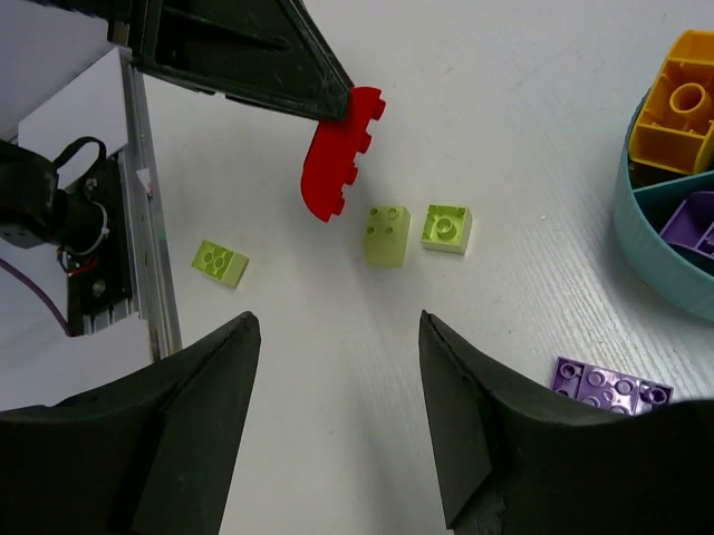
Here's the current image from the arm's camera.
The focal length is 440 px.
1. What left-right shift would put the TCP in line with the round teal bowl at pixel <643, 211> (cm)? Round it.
It comes to 16cm right.
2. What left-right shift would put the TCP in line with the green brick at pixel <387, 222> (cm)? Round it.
It comes to 3cm right.
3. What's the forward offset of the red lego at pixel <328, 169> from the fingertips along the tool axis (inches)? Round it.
3in or so.
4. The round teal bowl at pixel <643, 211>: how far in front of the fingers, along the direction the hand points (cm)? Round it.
Approximately 9cm.
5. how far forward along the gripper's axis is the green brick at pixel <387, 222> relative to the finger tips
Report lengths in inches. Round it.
Still 7in.
